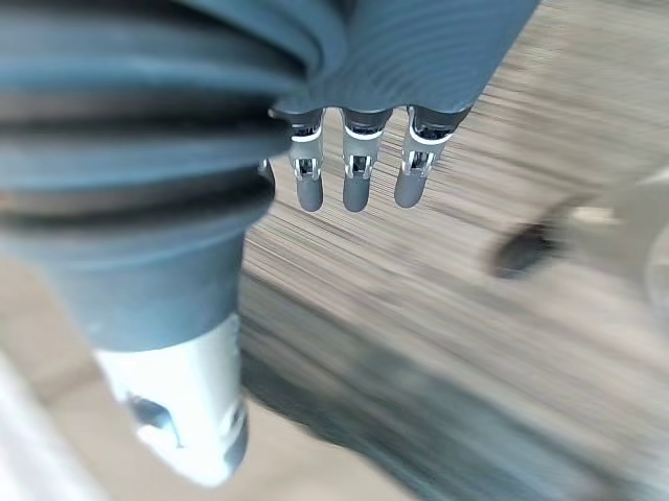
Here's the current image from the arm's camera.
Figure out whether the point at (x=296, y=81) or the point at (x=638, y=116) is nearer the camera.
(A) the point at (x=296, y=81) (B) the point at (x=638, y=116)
(A) the point at (x=296, y=81)
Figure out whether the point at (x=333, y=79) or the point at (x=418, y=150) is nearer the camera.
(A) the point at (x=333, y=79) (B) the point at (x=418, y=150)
(A) the point at (x=333, y=79)
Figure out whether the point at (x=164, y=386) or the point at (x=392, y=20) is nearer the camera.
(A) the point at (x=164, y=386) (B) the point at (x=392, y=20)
(B) the point at (x=392, y=20)
